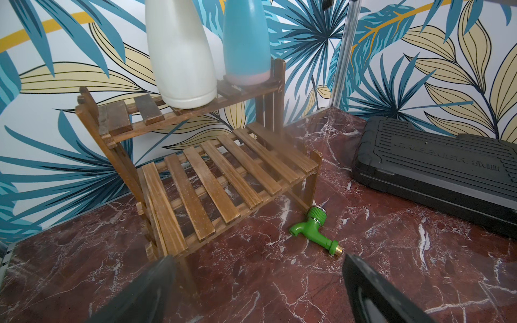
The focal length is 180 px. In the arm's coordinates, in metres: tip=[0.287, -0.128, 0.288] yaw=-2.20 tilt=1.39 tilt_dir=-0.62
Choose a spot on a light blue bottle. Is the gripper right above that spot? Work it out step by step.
Light blue bottle: pixel (245, 28)
Going straight down, the gripper lands: below the picture
Error right in the picture ≈ -0.019 m
Error up in the picture ≈ 0.286 m
Picture right, in the arm's axes = (cos(yaw), sin(yaw)) = (cos(-2.20), sin(-2.20)) = (-0.589, -0.808)
Picture up, in the arm's axes = (-sin(yaw), cos(yaw)) = (0.808, -0.589)
Move = error right × picture right + error up × picture up = -0.019 × (-0.589, -0.808) + 0.286 × (0.808, -0.589) = (0.242, -0.153) m
Goal = tip + move = (0.287, -0.128) + (0.242, -0.153) = (0.529, -0.281) m
Length of the move = √(0.242² + (-0.153)²) = 0.286 m
Lined up (within 0.02 m)? 0.286 ≥ 0.02, so no
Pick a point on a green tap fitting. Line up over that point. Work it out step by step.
Green tap fitting: pixel (307, 228)
Going straight down, the gripper lands: below the picture
Error right in the picture ≈ 0.101 m
Error up in the picture ≈ 0.182 m
Picture right, in the arm's axes = (cos(yaw), sin(yaw)) = (cos(-2.20), sin(-2.20)) = (-0.589, -0.808)
Picture up, in the arm's axes = (-sin(yaw), cos(yaw)) = (0.808, -0.589)
Move = error right × picture right + error up × picture up = 0.101 × (-0.589, -0.808) + 0.182 × (0.808, -0.589) = (0.088, -0.189) m
Goal = tip + move = (0.287, -0.128) + (0.088, -0.189) = (0.375, -0.317) m
Length of the move = √(0.088² + (-0.189)²) = 0.208 m
Lined up before the move (within 0.02 m)? 0.208 ≥ 0.02, so no
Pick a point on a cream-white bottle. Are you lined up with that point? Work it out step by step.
Cream-white bottle: pixel (182, 62)
Going straight down, the gripper lands: below the picture
Error right in the picture ≈ -0.092 m
Error up in the picture ≈ 0.198 m
Picture right, in the arm's axes = (cos(yaw), sin(yaw)) = (cos(-2.20), sin(-2.20)) = (-0.589, -0.808)
Picture up, in the arm's axes = (-sin(yaw), cos(yaw)) = (0.808, -0.589)
Move = error right × picture right + error up × picture up = -0.092 × (-0.589, -0.808) + 0.198 × (0.808, -0.589) = (0.214, -0.042) m
Goal = tip + move = (0.287, -0.128) + (0.214, -0.042) = (0.501, -0.170) m
Length of the move = √(0.214² + (-0.042)²) = 0.218 m
Lined up (within 0.02 m)? 0.218 ≥ 0.02, so no
